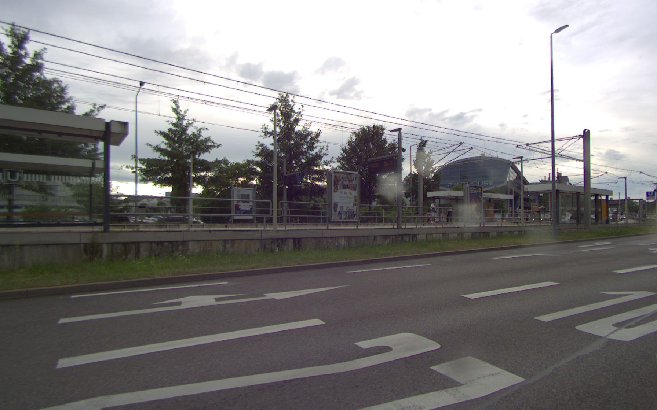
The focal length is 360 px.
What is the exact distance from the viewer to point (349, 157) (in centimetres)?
4530

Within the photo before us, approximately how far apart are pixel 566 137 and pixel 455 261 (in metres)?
22.8

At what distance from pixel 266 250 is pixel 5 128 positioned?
697cm

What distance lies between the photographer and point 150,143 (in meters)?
31.9

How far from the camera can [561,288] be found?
24.1 ft

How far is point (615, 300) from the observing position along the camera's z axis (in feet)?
20.7

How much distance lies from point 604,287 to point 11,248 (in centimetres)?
1268

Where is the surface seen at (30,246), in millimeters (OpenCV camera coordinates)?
(-6765, 898, 8124)

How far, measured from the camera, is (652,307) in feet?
19.6

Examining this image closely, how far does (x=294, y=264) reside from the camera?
30.5 ft

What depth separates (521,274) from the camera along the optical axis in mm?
8877

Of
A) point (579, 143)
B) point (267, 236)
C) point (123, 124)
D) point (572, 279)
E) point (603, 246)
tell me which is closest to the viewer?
point (572, 279)

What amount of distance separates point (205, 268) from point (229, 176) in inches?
1276

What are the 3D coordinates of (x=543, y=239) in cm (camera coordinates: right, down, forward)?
(1069, 167, 1804)

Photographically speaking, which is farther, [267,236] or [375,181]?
[375,181]

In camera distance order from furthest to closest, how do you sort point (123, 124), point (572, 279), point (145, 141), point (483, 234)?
point (145, 141), point (483, 234), point (123, 124), point (572, 279)

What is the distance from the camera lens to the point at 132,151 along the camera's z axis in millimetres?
29845

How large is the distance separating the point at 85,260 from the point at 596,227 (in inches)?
1133

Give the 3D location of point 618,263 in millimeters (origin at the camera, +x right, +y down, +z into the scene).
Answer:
(8746, 1700, 10968)

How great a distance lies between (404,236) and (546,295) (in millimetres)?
8981

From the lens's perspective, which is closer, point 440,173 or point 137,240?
point 137,240

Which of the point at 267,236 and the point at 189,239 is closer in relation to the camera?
the point at 189,239

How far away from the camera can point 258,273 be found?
8.57m
